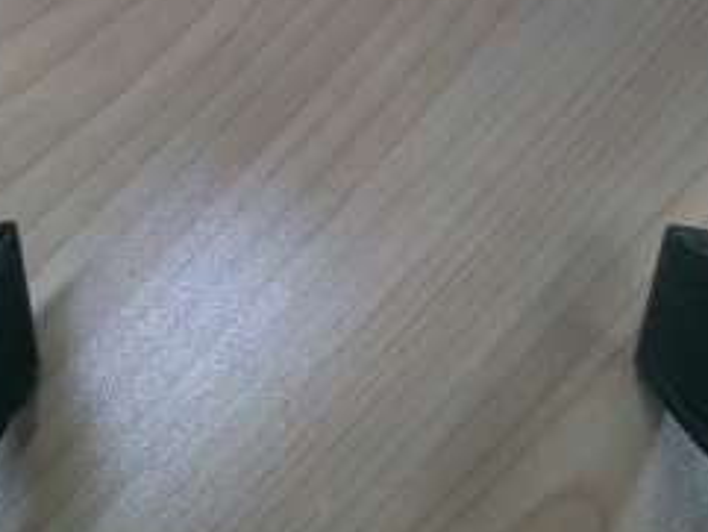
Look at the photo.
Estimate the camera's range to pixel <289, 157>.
Seen from the camera, pixel <289, 157> lies at a depth of 0.112 meters.
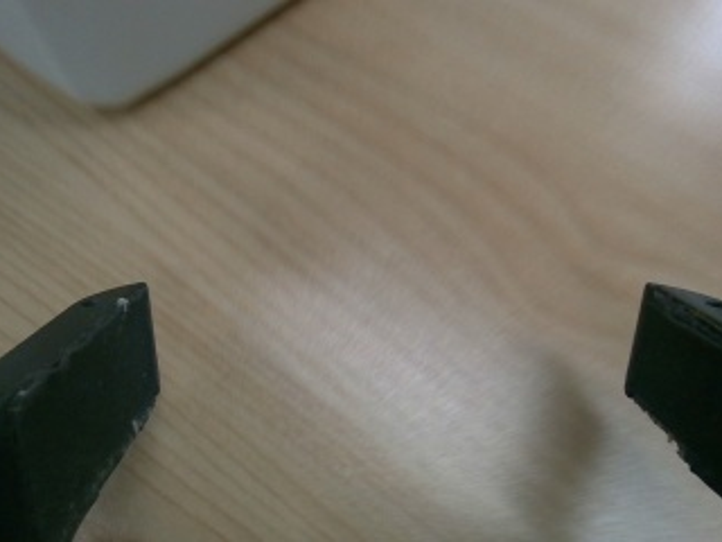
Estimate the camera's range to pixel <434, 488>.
Seen from the camera, pixel <434, 488> lies at a depth of 0.098 meters.
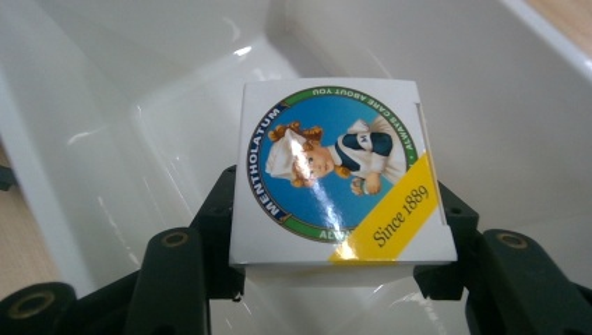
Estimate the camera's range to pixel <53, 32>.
Seen from the camera, pixel <53, 32> lies at a depth of 0.167 meters.
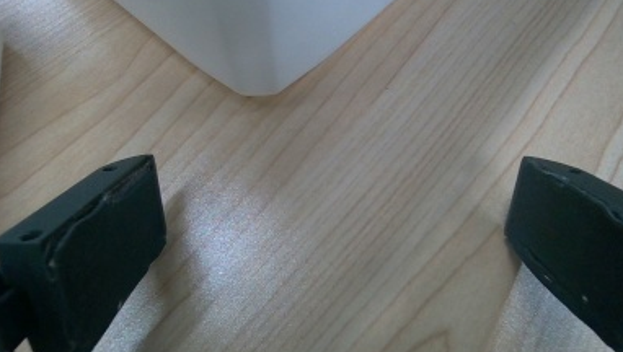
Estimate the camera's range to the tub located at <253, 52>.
Seen from the camera, the tub located at <253, 52> lies at a depth of 0.078 meters.
